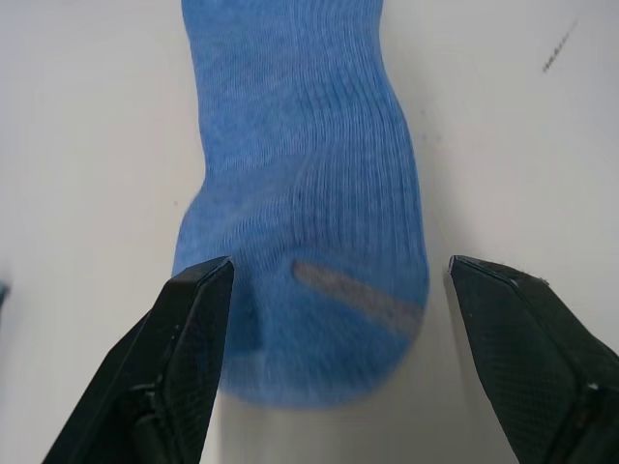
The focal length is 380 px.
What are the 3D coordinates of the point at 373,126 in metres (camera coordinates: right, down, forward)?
(0.020, -0.032, 0.118)

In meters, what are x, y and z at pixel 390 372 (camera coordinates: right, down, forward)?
(0.020, 0.035, 0.093)

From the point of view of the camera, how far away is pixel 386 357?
0.309ft

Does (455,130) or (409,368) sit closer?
(409,368)

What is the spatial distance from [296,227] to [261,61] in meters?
0.078

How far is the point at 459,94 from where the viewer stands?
12.8 centimetres

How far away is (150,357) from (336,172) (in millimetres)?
69

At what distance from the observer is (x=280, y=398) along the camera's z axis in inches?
3.75

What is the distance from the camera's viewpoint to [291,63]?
13.7 cm

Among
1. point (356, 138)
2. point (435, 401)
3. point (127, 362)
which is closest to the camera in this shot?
point (127, 362)

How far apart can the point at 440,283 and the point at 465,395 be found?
0.092ft

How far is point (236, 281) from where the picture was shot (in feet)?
0.335

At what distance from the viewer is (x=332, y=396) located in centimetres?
9.1

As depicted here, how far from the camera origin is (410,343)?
96mm

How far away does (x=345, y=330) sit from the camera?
0.311 feet

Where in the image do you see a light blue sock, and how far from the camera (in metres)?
(304,193), 0.105 metres

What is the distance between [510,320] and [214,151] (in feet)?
0.358

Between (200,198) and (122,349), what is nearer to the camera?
(122,349)
